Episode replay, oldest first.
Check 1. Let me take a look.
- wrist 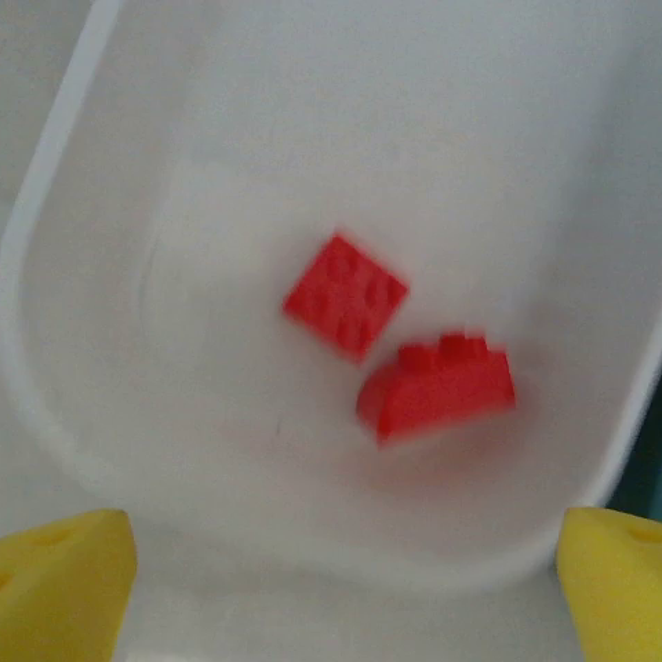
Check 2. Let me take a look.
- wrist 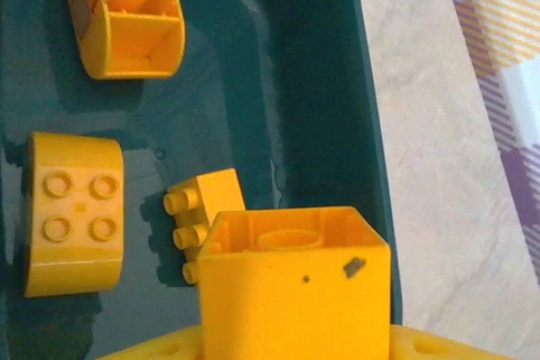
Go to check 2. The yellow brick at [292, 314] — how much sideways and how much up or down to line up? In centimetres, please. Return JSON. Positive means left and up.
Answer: {"left_cm": 0.1, "up_cm": 2.2}
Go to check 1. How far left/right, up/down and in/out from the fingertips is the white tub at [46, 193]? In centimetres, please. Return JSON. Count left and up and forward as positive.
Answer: {"left_cm": 6.7, "up_cm": 4.7, "forward_cm": 5.4}
